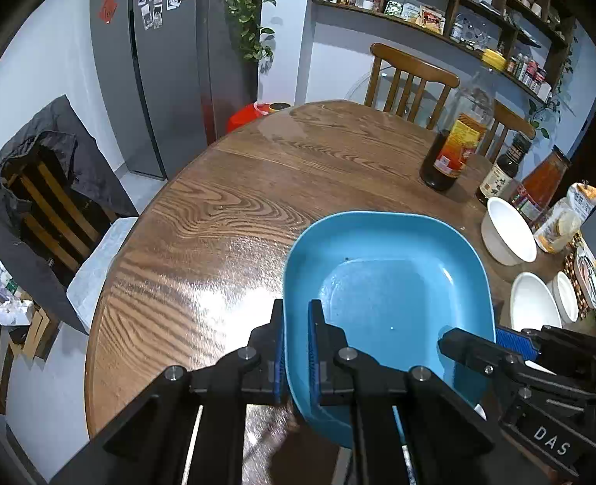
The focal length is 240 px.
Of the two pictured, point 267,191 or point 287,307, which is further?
point 267,191

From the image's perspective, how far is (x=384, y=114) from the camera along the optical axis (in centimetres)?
47.3

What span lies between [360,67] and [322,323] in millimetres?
1357

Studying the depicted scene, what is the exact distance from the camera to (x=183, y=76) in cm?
73.1

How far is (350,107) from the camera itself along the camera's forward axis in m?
0.467

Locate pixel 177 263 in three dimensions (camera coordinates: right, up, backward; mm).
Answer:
(-120, -20, -214)

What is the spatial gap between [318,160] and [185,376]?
0.316 m

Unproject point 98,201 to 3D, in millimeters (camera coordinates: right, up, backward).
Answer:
(-623, 131, -539)

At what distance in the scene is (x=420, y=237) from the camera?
138 millimetres

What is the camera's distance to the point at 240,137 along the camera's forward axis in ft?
1.144

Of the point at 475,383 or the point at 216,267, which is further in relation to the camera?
the point at 216,267

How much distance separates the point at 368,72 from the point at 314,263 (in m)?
1.314

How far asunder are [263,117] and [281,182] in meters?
0.193

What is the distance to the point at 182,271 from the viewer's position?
21.0cm

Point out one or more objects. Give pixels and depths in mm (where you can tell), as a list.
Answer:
- blue rounded-rectangle dish (389, 296): 131 mm
- dark jacket (58, 145)
- red-orange bottle (544, 176)
- round wooden table (261, 180): 291 mm
- grey fridge (172, 71): 714 mm

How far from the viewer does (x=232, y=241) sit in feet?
0.770

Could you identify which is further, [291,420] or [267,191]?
[267,191]

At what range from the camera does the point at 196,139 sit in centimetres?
99.3
